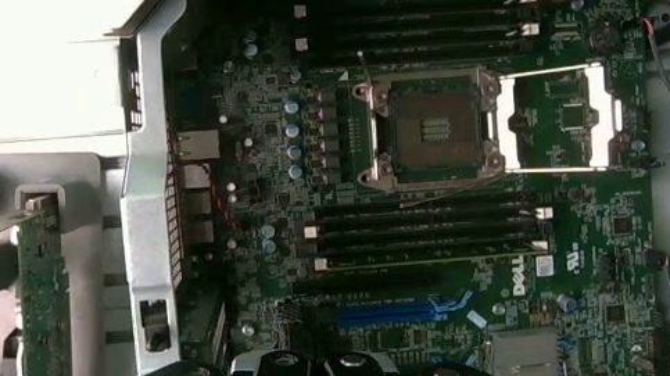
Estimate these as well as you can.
Seen from the camera, the processor chip near [436, 124] lies at a depth of 350 millimeters.
A grasp on the processor chip near [436, 124] requires a jaw opening of about 55 millimeters.
